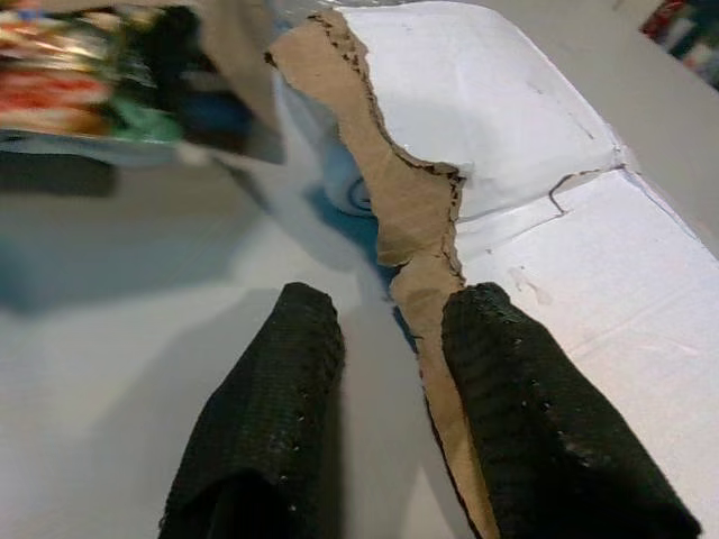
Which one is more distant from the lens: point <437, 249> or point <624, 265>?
Point <624, 265>.
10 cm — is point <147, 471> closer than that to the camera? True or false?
True.
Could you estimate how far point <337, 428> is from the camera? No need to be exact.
9 cm.
